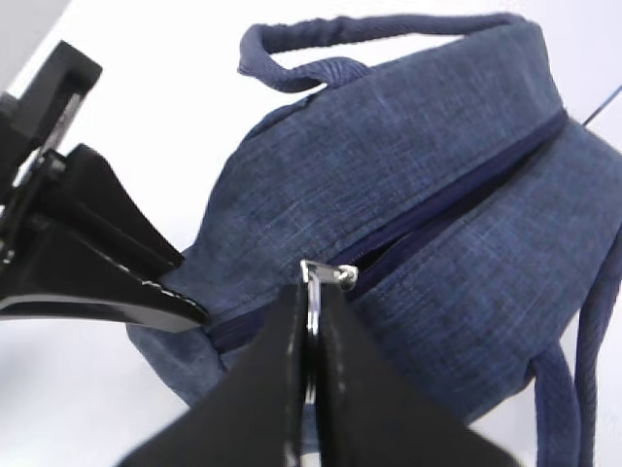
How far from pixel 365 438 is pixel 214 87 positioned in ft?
1.371

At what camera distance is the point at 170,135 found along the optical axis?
0.398 m

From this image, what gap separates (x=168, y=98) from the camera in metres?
0.420

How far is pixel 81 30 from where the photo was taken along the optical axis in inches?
17.37

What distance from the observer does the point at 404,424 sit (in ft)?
0.210

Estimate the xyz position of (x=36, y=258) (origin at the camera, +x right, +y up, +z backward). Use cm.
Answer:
(-7.9, -1.2, -13.7)

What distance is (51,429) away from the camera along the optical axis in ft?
0.877

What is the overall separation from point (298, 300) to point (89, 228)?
8.3 centimetres

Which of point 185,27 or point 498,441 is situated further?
point 185,27

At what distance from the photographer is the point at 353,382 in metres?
0.076

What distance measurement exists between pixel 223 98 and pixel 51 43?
156 millimetres

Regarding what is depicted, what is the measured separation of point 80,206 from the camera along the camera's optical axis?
148mm

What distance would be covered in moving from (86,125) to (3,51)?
0.358ft

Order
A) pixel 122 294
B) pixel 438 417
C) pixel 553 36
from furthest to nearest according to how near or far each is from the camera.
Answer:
1. pixel 553 36
2. pixel 122 294
3. pixel 438 417

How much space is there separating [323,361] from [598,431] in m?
0.343

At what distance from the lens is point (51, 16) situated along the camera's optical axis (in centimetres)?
44.3

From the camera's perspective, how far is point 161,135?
396mm

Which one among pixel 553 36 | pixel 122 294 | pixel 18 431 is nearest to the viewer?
pixel 122 294

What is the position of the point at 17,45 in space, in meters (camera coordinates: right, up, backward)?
(-0.255, 0.147, -0.414)

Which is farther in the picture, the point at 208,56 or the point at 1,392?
the point at 208,56

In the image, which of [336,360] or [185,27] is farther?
[185,27]

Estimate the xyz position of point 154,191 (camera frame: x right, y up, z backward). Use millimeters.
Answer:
(-121, 19, -365)

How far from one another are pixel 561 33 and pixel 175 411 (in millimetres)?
398
